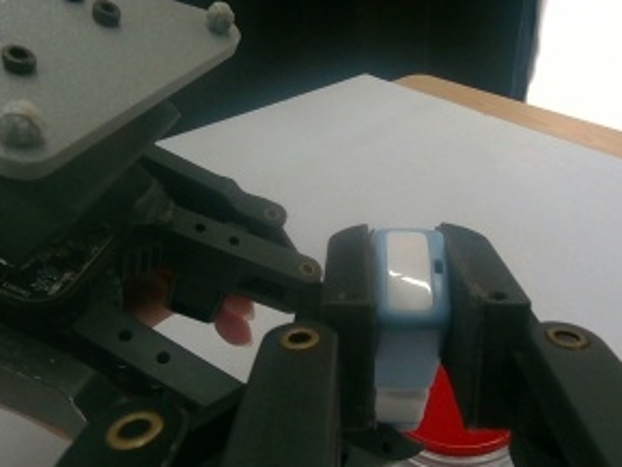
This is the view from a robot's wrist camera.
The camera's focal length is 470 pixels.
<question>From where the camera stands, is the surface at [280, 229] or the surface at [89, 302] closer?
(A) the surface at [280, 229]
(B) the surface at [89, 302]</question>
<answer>B</answer>
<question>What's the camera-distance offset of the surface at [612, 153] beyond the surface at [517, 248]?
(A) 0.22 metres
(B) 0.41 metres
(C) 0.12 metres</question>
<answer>C</answer>
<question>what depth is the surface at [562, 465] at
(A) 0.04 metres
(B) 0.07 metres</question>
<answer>B</answer>
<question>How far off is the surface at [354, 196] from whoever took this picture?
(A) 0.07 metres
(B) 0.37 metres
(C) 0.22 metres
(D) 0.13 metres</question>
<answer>B</answer>
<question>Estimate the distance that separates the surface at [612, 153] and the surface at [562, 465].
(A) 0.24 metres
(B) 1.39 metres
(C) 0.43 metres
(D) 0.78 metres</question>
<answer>C</answer>
